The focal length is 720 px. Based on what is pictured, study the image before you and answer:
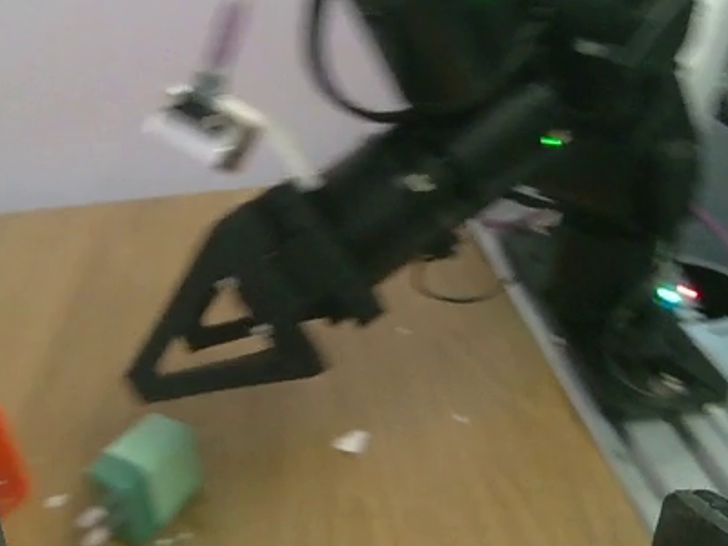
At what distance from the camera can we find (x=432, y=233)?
30.1 centimetres

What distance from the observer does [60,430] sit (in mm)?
382

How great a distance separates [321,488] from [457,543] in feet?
0.230

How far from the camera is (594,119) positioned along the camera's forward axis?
33.3 cm

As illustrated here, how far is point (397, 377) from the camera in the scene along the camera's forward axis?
414mm

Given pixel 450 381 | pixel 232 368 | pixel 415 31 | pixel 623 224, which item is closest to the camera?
pixel 415 31

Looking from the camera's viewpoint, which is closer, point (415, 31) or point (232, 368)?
point (415, 31)

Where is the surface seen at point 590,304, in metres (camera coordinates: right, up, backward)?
(0.132, -0.019, -0.425)

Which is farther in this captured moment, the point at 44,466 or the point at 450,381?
the point at 450,381

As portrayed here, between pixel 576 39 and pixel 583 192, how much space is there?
0.328 feet

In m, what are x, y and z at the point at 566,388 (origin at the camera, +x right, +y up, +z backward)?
(0.112, -0.064, -0.403)

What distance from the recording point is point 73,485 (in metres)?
0.348

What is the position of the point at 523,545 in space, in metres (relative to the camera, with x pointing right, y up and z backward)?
(0.070, -0.119, -0.315)

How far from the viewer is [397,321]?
46.2 centimetres

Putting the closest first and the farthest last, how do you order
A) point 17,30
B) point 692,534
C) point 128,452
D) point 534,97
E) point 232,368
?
point 692,534
point 232,368
point 534,97
point 128,452
point 17,30

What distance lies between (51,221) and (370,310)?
42.9 centimetres

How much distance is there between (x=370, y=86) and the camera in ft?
2.177

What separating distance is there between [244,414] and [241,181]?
32.8 cm

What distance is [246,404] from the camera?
39.6 centimetres

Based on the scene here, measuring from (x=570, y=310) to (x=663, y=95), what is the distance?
14.5 centimetres

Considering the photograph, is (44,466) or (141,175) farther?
(141,175)

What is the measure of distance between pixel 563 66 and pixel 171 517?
26.7cm

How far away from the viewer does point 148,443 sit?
31.6cm
